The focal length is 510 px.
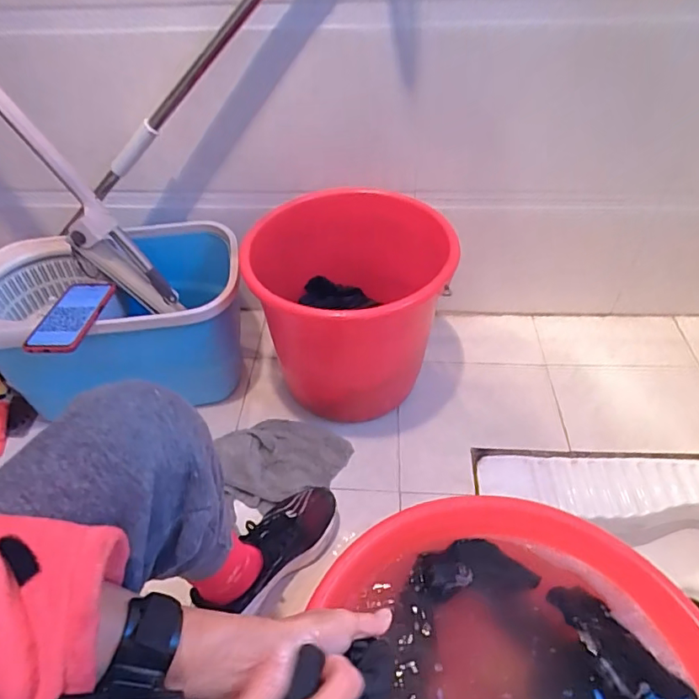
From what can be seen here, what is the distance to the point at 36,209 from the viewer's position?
108.7 centimetres

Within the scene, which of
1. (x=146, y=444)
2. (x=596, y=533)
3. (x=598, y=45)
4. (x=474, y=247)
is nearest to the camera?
(x=146, y=444)

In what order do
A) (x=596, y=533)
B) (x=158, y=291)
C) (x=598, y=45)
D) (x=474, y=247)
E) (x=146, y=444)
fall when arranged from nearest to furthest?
(x=146, y=444), (x=596, y=533), (x=598, y=45), (x=158, y=291), (x=474, y=247)

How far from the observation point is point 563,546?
66.6cm

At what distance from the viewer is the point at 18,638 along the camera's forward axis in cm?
27.7

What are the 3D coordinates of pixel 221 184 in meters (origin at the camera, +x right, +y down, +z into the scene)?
(-0.260, -0.336, 1.041)

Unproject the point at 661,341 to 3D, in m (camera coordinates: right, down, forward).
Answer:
(0.689, -0.017, 1.132)

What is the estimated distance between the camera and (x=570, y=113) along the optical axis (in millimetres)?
945

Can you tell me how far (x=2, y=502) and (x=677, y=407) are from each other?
110.9cm

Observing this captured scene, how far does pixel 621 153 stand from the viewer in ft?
3.193

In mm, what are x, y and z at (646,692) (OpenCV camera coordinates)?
(331, 383, 564)

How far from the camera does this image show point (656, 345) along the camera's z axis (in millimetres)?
1125

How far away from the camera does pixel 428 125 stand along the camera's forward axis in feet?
3.226

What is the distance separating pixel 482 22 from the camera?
0.830 metres

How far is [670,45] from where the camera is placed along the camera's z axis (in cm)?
82.1

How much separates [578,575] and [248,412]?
2.132ft

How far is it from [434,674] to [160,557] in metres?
0.379

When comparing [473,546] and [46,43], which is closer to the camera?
[473,546]

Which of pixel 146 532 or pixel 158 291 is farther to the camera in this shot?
pixel 158 291

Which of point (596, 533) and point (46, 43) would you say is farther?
point (46, 43)

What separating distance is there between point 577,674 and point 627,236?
859 mm

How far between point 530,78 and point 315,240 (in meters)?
0.470

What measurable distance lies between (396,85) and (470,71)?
13.0cm
